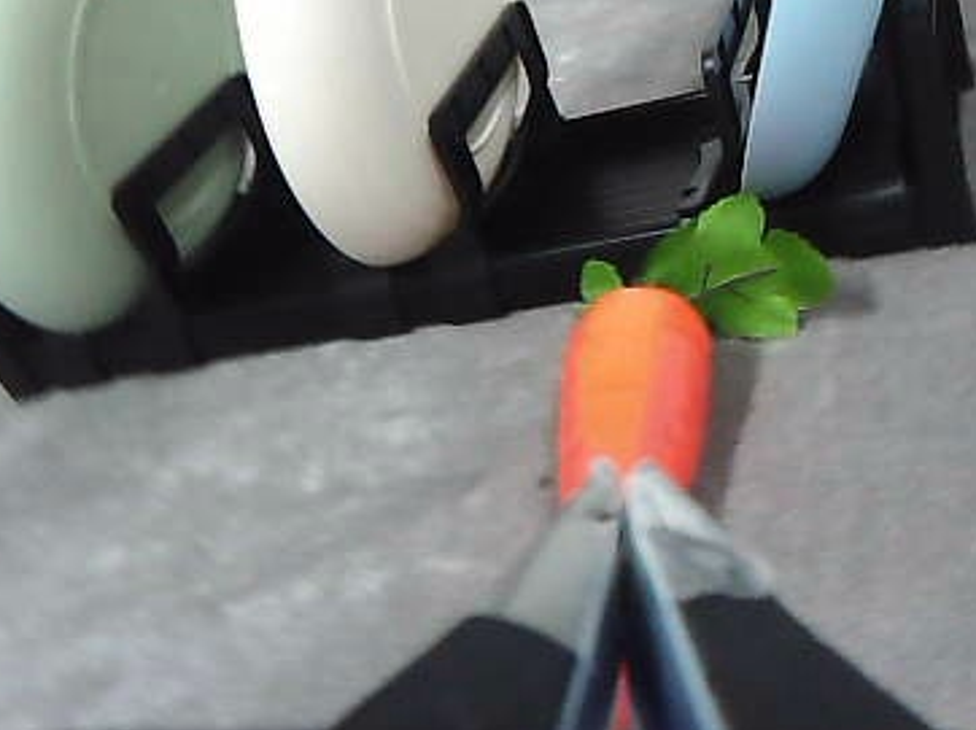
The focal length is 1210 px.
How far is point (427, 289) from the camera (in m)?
0.437
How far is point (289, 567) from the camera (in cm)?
35.9
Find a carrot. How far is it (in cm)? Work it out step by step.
Location: (637, 373)
Opposite edges: (562, 394), (710, 394)
Apparent size = 710 - 562 = 148 px
Real size ≈ 4.0 cm
Depth = focal length · real size / apparent size = 1210 · 4.0 / 148 = 32.7 cm
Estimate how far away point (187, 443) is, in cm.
43.7
